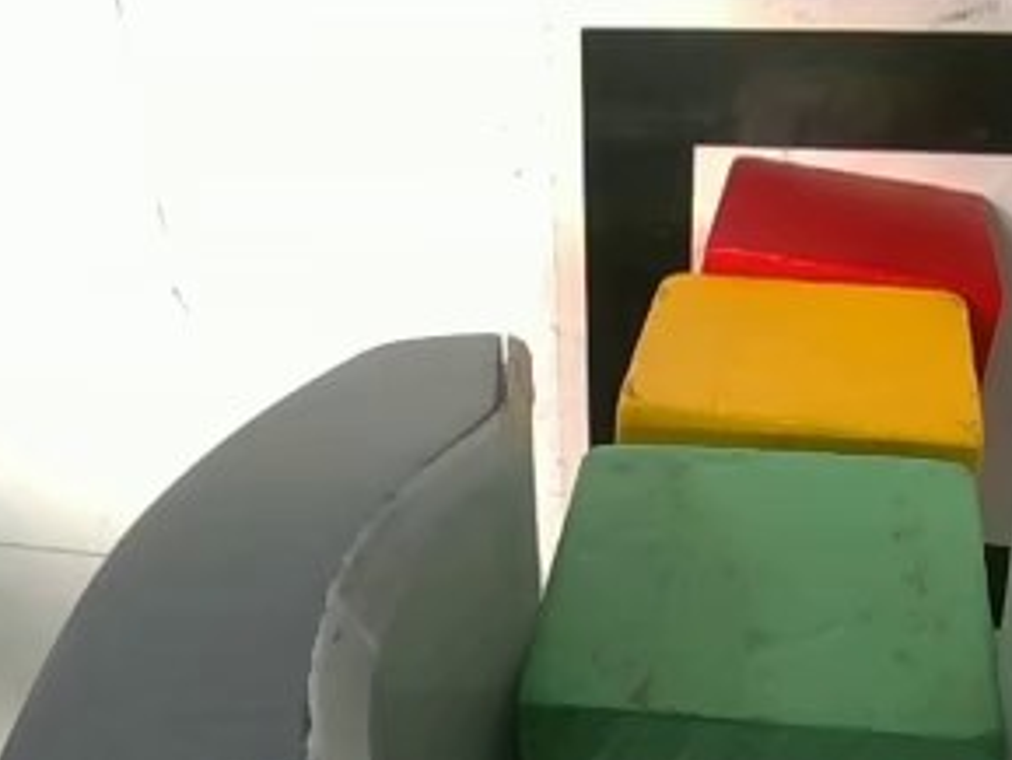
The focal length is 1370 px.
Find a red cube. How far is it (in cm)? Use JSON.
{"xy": [789, 222], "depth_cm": 19.5}
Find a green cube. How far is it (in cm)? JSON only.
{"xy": [733, 625], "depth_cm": 11.6}
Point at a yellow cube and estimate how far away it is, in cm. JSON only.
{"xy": [810, 355], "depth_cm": 16.2}
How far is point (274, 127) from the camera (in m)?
0.233
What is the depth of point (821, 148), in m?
0.215
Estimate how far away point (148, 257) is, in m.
0.252
